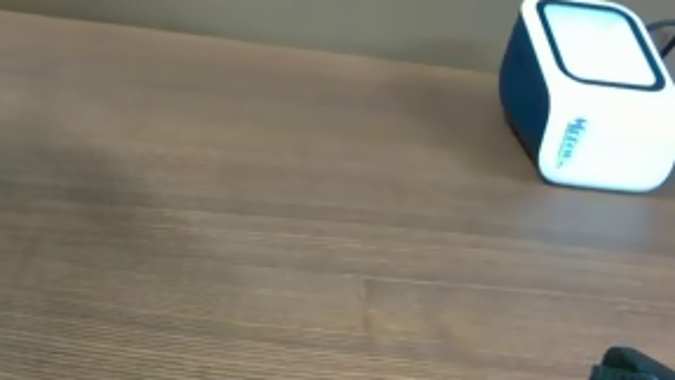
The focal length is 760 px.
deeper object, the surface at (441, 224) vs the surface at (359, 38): The surface at (359, 38).
